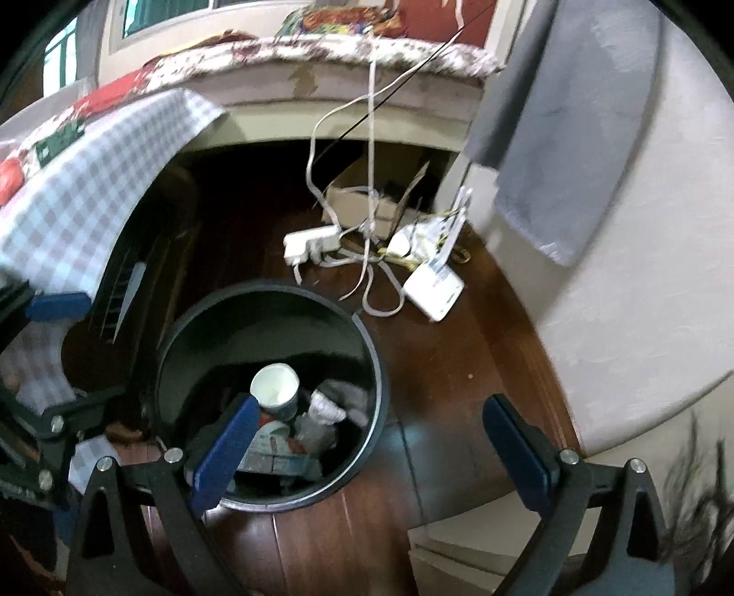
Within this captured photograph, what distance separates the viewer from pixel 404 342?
0.575 meters

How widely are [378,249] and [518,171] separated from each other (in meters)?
0.431

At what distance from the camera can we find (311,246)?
0.638 metres

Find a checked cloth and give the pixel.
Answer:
[91, 184]

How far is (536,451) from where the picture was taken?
6.8 cm

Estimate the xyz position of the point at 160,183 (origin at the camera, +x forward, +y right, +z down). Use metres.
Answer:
(0.435, -0.456, -0.289)

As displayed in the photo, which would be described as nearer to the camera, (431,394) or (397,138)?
(431,394)

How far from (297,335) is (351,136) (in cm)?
49.3

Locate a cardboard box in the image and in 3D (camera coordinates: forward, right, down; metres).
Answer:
(362, 202), at (0.681, -0.020, -0.293)

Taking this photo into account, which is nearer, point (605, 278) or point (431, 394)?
point (605, 278)

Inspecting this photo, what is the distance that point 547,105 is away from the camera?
0.750 feet

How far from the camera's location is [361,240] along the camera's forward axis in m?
0.720

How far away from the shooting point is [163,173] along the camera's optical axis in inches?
16.54

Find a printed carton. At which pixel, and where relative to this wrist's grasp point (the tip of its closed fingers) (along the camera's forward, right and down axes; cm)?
[270,454], offset (18.8, -13.0, 14.2)

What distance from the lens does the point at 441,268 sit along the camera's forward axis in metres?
0.652

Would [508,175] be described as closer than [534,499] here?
No

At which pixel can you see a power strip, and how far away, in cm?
[311, 241], 63.6 cm

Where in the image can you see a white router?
(434, 289)

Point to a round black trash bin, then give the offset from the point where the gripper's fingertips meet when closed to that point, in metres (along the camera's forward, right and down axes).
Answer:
(374, 362), offset (0.133, 0.003, 0.007)

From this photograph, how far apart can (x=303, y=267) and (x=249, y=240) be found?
185 millimetres

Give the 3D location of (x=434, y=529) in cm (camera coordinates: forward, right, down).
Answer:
(32.2, 9.6, 31.6)

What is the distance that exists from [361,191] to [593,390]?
737 millimetres

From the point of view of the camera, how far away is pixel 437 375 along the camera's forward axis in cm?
54.0
